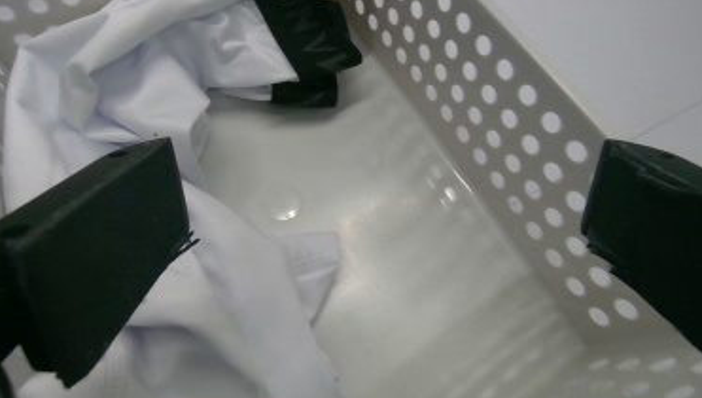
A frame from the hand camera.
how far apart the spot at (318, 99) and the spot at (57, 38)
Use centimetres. 11.8 cm
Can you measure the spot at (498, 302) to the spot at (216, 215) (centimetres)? 13.7 cm
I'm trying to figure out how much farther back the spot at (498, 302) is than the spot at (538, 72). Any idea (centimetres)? 4.0 cm
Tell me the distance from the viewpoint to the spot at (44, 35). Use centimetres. 17.3 cm
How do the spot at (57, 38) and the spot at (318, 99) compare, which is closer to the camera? the spot at (57, 38)
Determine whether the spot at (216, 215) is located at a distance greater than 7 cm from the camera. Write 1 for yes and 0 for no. 1
